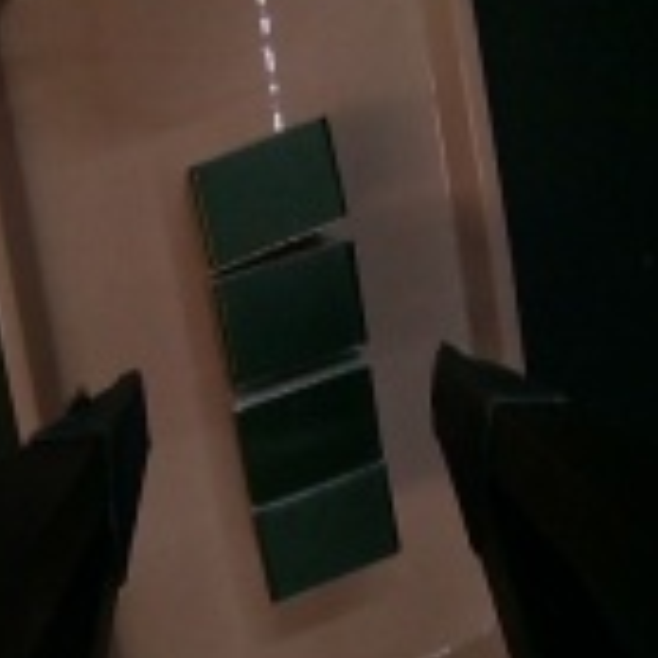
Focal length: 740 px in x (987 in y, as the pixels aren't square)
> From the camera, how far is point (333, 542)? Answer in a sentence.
The camera is 20.8 centimetres from point (333, 542).
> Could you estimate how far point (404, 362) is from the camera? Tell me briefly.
Approximately 24.7 centimetres.
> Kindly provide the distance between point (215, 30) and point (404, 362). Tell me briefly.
About 9.9 centimetres apart.
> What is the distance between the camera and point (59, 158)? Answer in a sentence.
Its depth is about 21.5 centimetres.
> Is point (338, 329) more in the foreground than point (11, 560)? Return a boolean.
false
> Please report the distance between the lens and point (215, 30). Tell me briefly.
Around 22.3 centimetres.
